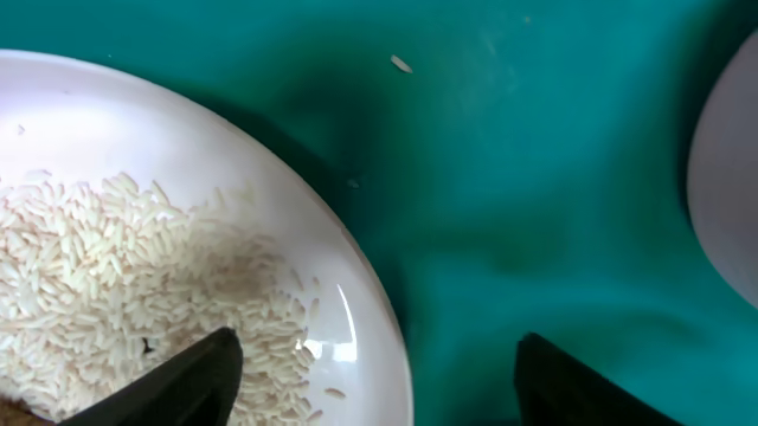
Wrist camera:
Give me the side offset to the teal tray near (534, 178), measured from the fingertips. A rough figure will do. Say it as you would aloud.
right: five centimetres
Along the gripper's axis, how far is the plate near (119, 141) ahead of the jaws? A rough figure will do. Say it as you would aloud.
three centimetres
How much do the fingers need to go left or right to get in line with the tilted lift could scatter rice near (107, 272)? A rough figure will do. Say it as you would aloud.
left: eight centimetres
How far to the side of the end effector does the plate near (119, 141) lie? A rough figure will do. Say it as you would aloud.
left: seven centimetres
